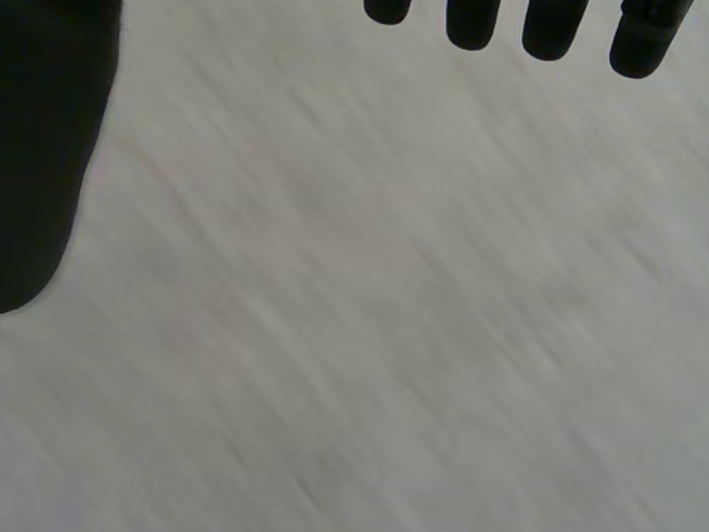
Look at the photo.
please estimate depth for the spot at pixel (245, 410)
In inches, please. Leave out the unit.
21.8
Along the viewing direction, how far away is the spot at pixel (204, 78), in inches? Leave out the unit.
20.9
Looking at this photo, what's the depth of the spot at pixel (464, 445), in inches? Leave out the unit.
23.3
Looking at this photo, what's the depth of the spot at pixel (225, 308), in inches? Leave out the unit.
21.5
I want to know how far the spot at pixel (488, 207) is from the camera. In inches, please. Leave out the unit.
23.0
